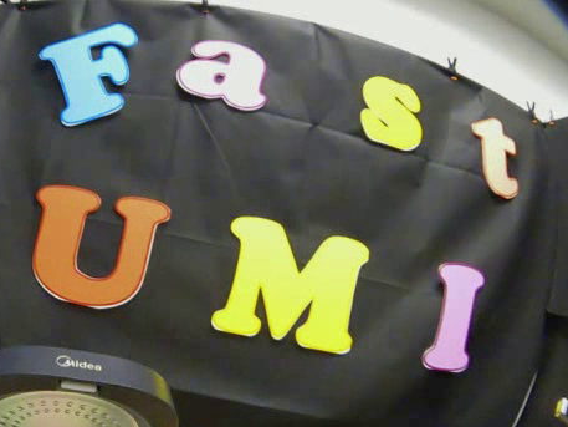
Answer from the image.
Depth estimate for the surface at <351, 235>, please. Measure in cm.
95.0
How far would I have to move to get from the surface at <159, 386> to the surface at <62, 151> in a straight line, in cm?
73.6
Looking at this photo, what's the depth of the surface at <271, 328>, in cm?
85.8
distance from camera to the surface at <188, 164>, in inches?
34.6
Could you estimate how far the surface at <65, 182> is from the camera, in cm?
79.5
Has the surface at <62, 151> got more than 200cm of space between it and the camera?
no
